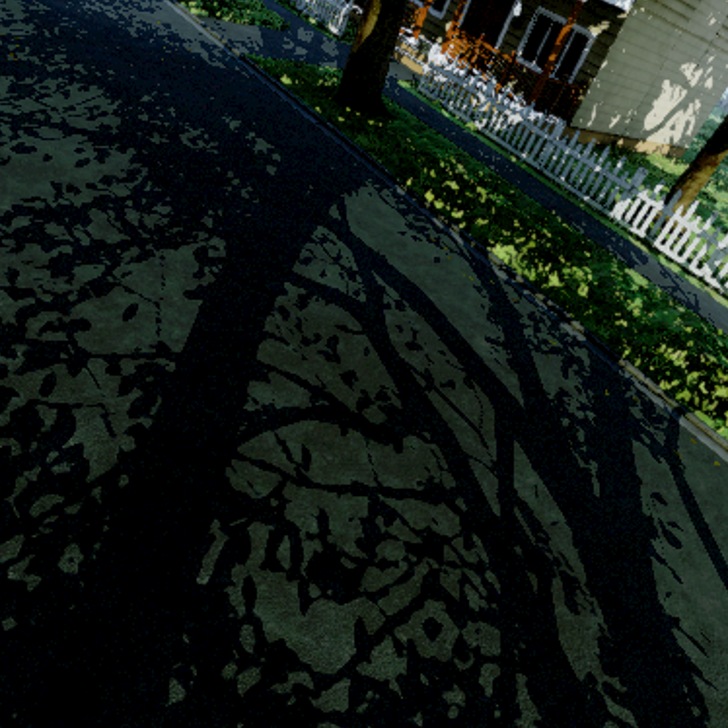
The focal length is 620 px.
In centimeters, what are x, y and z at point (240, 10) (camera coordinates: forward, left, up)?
(1469, 290, 837)

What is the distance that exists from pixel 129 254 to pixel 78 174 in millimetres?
1479

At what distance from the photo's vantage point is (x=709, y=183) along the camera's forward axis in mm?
18069

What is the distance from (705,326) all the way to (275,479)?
7.44 meters

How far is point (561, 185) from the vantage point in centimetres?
1236

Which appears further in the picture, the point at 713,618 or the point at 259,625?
the point at 713,618

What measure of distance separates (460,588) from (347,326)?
9.06ft

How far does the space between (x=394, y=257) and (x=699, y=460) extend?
4.02 metres

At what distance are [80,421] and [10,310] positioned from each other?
1202mm

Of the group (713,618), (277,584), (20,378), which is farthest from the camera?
(713,618)

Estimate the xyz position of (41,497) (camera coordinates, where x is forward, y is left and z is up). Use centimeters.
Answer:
(357, 178, -74)

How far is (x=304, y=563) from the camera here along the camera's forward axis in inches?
149

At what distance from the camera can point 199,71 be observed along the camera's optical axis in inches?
414

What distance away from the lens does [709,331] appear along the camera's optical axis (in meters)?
8.98

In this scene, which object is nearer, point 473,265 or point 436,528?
point 436,528

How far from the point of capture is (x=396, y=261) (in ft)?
24.4

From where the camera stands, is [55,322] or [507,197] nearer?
[55,322]

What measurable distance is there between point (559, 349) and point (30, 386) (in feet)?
17.6

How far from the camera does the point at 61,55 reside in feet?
29.0

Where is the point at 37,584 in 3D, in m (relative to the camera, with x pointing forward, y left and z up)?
(3.21, 1.61, -1.10)

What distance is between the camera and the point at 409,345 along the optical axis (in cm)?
607

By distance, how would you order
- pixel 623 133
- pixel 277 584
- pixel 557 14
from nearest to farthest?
pixel 277 584, pixel 557 14, pixel 623 133

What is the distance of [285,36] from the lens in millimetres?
14517
